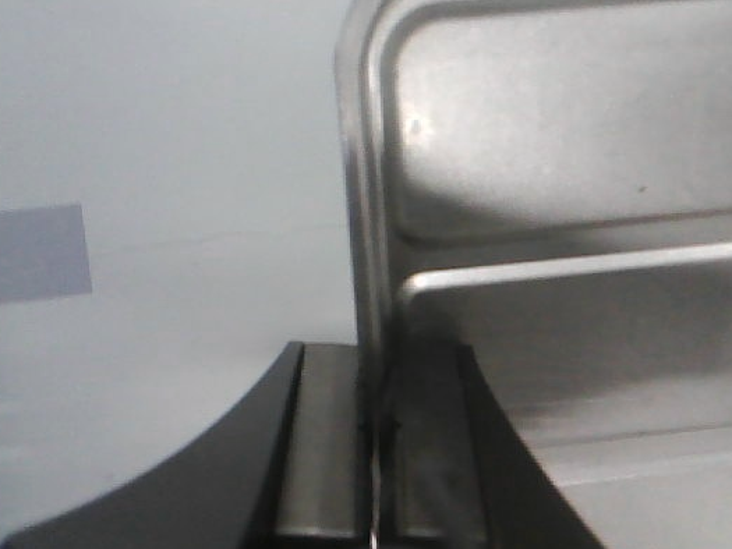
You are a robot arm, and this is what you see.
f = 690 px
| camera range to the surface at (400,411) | 9.0 cm |
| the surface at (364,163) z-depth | 11.1 cm |
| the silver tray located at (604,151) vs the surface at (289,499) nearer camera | the surface at (289,499) |
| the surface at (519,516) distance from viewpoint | 7.0 cm |
